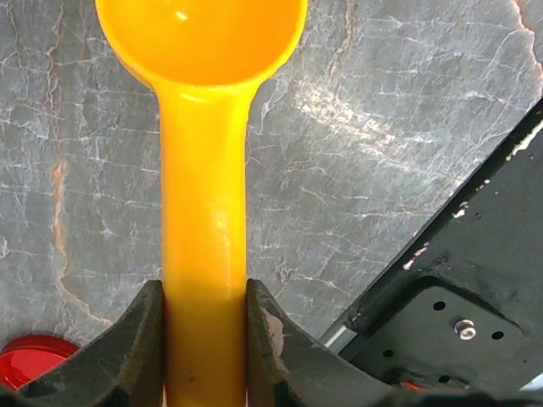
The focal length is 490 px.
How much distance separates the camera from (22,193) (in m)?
0.224

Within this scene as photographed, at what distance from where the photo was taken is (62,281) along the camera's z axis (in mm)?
251

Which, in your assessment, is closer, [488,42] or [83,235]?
[488,42]

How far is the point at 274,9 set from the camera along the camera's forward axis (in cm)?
13.5

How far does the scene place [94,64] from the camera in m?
0.197

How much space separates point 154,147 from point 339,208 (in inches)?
3.57

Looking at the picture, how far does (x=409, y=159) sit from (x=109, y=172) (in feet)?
0.446

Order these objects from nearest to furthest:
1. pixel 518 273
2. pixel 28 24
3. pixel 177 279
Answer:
pixel 177 279 → pixel 28 24 → pixel 518 273

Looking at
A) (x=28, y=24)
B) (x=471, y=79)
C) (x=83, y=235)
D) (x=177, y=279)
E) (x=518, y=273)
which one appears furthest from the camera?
(x=518, y=273)

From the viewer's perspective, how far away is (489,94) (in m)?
0.215

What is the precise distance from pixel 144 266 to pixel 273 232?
70mm

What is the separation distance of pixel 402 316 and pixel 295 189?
0.094m

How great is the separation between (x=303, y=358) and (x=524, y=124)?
183 mm

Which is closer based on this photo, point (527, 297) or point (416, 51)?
point (416, 51)

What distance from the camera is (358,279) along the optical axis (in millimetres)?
260

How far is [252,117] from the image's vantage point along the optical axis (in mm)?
212

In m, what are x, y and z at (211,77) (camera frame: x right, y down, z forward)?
(-0.016, -0.032, 0.127)

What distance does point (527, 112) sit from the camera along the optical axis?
0.722 ft

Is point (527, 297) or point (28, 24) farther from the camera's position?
point (527, 297)

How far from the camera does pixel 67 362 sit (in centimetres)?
8.2

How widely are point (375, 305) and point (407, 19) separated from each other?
14.4cm

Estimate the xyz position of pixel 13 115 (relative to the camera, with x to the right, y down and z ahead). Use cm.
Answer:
(-11.3, -3.9, 20.5)

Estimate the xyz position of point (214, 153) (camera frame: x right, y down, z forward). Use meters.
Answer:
(-0.015, -0.013, 0.126)
